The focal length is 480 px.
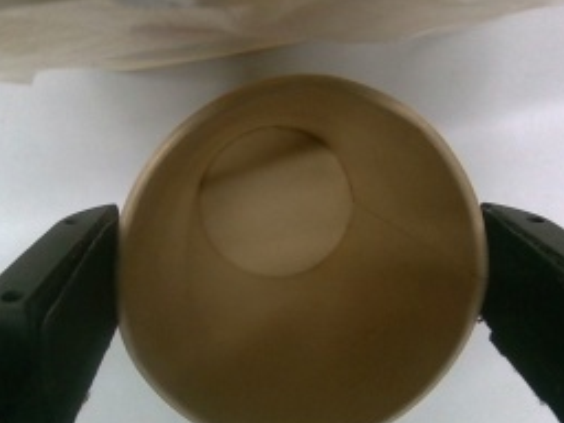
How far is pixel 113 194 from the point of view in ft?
0.538

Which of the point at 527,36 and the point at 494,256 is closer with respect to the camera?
the point at 494,256

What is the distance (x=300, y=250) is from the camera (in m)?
0.171

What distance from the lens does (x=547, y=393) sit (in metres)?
0.081

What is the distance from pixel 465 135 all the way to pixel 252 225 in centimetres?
8.2

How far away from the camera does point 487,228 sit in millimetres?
96

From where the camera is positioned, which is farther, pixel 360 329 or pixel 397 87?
pixel 397 87

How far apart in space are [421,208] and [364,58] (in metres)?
0.073

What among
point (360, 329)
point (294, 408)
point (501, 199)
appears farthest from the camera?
point (501, 199)

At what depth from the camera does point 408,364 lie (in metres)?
0.098

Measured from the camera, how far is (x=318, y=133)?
0.509ft

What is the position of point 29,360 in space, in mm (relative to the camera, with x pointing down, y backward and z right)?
(20, -62, -34)

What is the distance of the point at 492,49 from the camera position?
0.552ft

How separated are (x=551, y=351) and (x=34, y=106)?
0.520ft

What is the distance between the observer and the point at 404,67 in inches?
6.54

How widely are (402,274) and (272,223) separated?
0.187 feet

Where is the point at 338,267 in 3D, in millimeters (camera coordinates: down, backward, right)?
(19, -164, 19)

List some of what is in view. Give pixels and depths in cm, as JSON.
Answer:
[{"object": "paper cup", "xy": [302, 258], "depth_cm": 17.1}]
